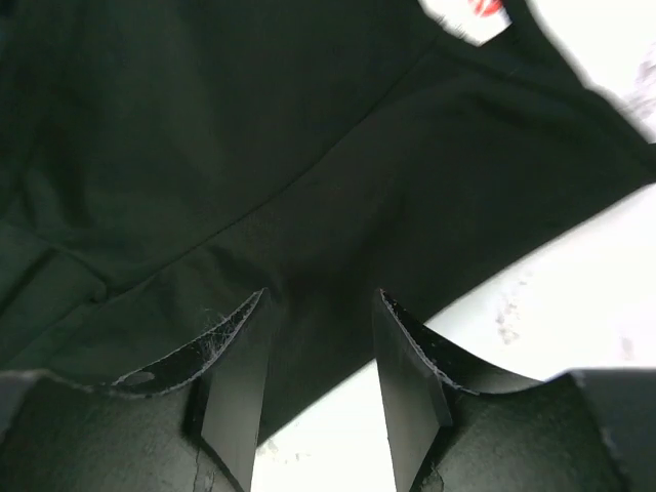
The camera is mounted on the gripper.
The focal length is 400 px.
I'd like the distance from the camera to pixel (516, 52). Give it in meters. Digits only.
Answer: 0.157
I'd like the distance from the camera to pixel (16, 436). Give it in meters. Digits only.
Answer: 0.032
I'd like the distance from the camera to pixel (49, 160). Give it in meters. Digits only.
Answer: 0.184
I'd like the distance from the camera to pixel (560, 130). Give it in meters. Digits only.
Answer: 0.164
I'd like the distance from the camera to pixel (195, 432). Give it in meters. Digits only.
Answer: 0.064
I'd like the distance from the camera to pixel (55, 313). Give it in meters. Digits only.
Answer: 0.196
